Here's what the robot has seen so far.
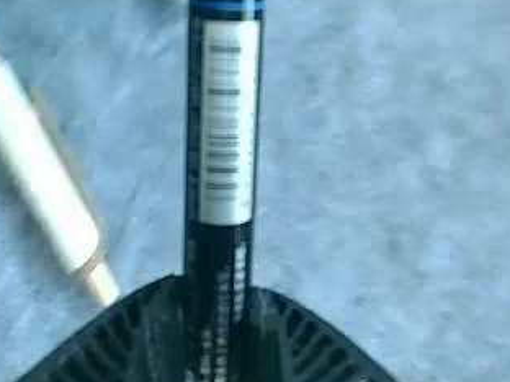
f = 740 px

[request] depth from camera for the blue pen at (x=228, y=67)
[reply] 103mm
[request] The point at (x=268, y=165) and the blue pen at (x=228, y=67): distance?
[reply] 109mm
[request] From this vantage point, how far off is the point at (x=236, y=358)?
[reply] 119mm
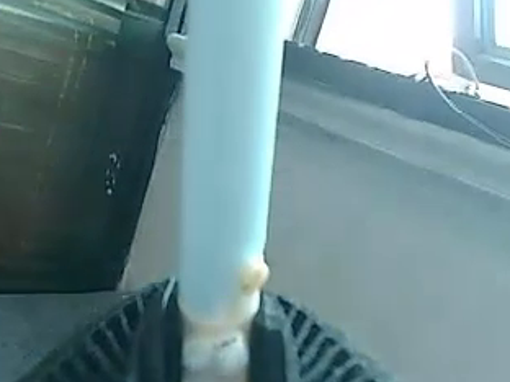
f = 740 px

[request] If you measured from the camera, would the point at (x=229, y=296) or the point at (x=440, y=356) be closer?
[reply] the point at (x=229, y=296)
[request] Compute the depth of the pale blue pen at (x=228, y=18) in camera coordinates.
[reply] 98mm
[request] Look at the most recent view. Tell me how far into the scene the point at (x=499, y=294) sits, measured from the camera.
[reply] 455mm
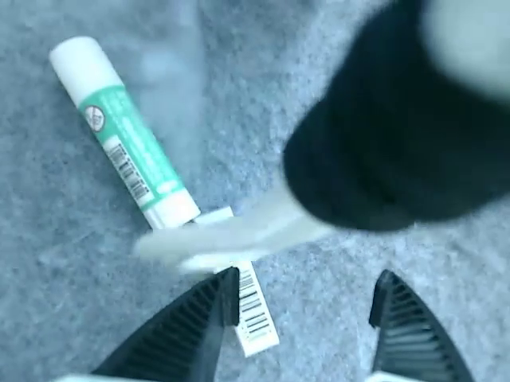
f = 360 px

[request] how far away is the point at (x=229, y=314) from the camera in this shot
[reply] 113mm
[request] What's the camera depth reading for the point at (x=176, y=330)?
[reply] 86mm
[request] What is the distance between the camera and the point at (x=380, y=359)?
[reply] 81mm
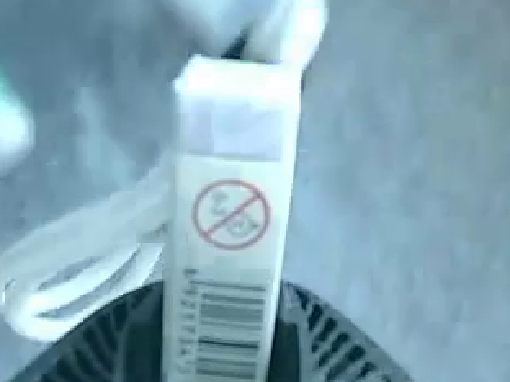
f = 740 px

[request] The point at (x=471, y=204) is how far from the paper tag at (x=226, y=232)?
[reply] 243mm
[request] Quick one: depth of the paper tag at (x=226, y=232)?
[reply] 103mm
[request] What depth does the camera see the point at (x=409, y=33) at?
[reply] 336mm
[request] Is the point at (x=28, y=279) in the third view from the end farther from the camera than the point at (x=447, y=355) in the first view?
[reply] yes
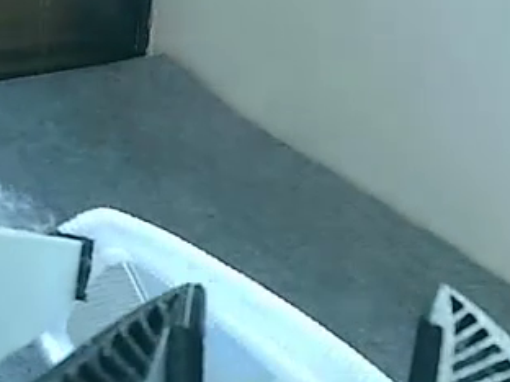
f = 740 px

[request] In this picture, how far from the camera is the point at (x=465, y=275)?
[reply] 480mm
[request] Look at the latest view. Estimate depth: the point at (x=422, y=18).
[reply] 481mm
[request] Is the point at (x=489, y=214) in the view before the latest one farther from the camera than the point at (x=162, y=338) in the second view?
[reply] yes
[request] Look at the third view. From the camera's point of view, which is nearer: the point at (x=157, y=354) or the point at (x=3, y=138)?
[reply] the point at (x=157, y=354)
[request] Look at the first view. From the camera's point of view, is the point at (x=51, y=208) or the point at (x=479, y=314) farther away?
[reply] the point at (x=479, y=314)
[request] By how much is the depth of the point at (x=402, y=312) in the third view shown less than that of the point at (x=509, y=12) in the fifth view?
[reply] 337mm
